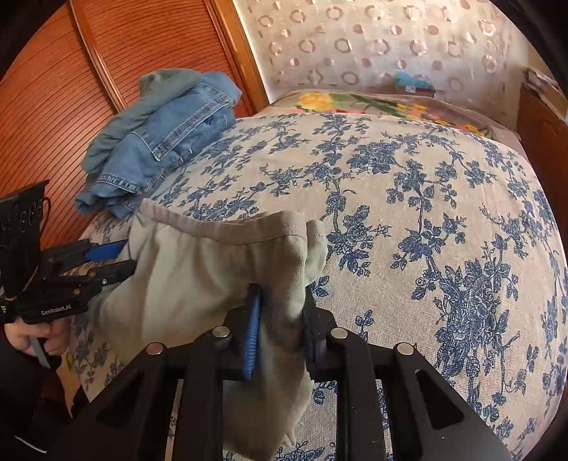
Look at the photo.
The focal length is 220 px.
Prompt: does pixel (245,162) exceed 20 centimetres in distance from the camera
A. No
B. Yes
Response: B

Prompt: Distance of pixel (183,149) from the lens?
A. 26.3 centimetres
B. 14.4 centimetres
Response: A

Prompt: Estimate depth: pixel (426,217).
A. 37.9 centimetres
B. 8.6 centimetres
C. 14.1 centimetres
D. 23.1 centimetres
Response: C

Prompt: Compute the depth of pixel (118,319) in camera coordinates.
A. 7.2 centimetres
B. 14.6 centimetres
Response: B

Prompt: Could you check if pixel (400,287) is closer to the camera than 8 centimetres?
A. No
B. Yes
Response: A

